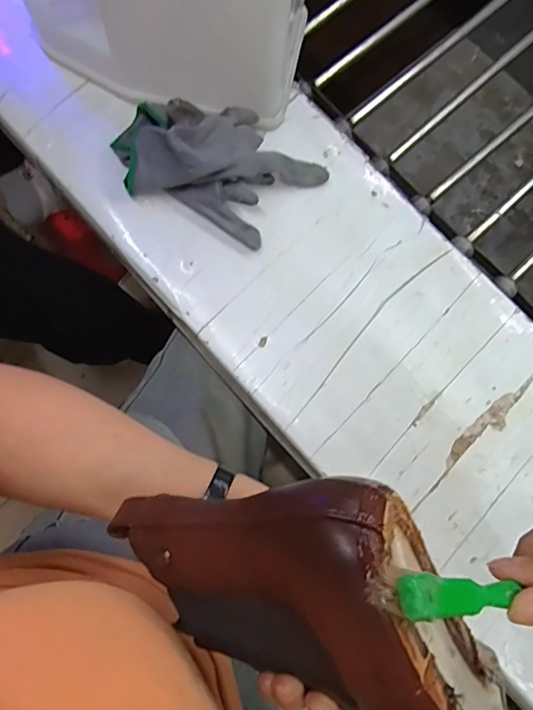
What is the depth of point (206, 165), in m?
0.415
